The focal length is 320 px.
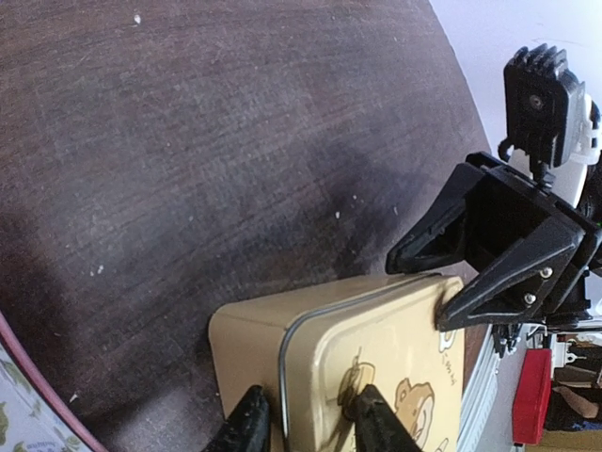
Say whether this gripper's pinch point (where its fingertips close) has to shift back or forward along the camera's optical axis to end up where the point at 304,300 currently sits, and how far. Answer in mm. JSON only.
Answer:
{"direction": "forward", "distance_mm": 25}

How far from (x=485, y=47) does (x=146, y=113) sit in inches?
23.49

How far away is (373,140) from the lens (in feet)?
0.73

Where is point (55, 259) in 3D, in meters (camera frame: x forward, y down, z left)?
(0.085, 0.008, 0.088)

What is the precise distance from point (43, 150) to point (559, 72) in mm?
200

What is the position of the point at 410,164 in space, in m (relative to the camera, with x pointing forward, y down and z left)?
(0.259, -0.061, -0.087)

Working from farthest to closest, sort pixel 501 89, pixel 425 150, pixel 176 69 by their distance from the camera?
1. pixel 501 89
2. pixel 425 150
3. pixel 176 69

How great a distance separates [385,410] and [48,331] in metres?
0.11

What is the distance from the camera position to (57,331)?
0.08m

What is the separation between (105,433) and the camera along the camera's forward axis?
0.283 feet

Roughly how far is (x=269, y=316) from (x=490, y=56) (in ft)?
2.00

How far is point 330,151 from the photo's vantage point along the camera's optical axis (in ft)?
0.62

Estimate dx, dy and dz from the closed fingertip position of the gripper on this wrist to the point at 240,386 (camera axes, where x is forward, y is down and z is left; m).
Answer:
(0.011, 0.002, 0.026)

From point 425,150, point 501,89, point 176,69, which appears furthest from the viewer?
point 501,89

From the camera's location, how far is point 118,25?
0.10m

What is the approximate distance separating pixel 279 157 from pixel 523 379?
0.72 metres

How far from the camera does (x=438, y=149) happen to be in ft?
1.02

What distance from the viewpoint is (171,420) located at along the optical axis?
0.346ft

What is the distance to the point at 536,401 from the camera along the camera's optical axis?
0.48m

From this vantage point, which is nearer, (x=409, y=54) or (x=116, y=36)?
(x=116, y=36)

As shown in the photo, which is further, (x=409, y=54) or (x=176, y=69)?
(x=409, y=54)

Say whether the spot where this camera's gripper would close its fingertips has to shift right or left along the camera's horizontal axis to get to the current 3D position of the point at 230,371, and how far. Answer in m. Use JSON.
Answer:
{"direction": "left", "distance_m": 0.031}

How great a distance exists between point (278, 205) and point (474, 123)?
0.43 m

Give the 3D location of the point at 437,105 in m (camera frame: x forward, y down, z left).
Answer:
(0.333, -0.152, -0.152)

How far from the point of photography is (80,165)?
94 millimetres

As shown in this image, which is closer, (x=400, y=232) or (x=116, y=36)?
(x=116, y=36)

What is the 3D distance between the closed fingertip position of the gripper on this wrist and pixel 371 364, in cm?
2.2
